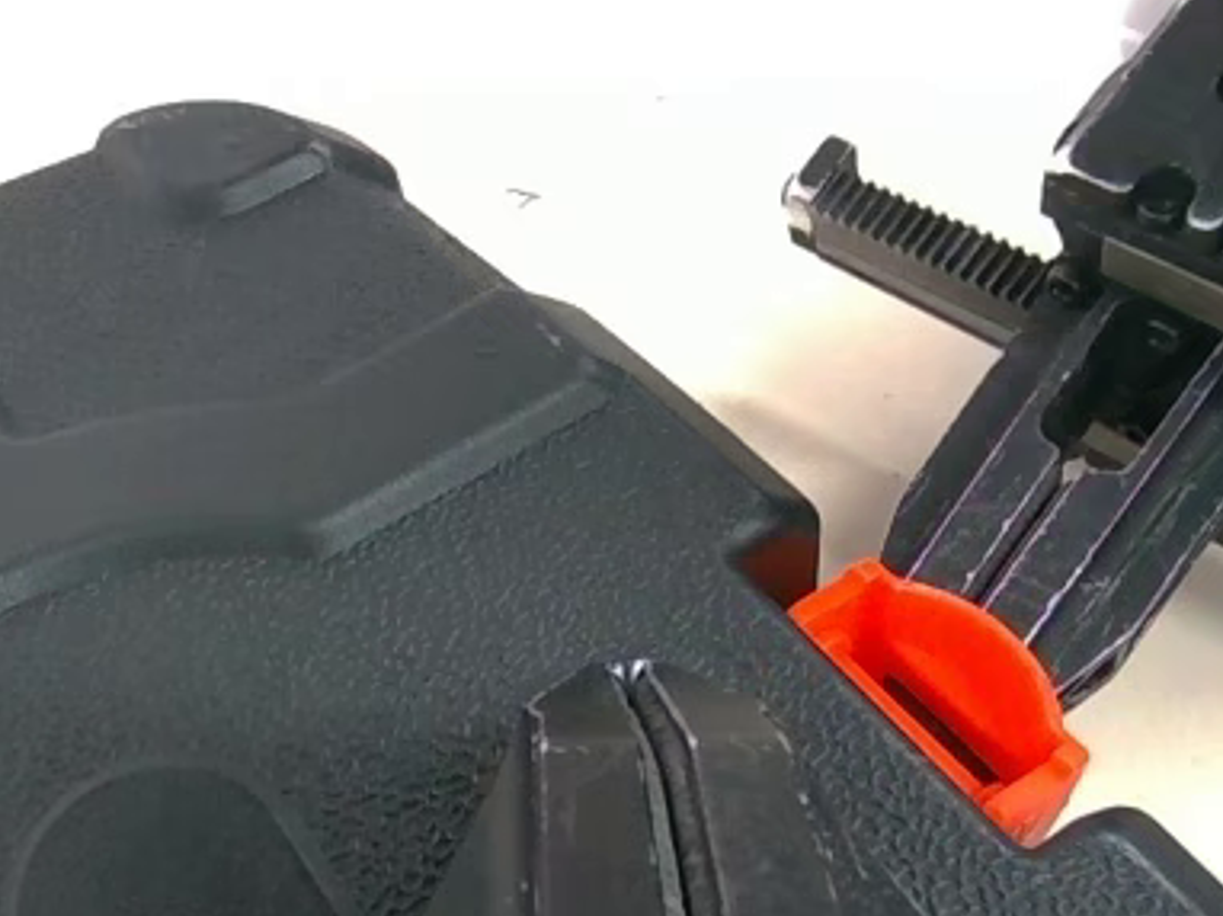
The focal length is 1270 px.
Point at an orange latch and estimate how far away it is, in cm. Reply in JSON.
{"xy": [942, 699], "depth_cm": 11.2}
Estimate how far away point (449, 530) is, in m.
0.12
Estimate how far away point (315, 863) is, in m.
0.10
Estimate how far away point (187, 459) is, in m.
0.12
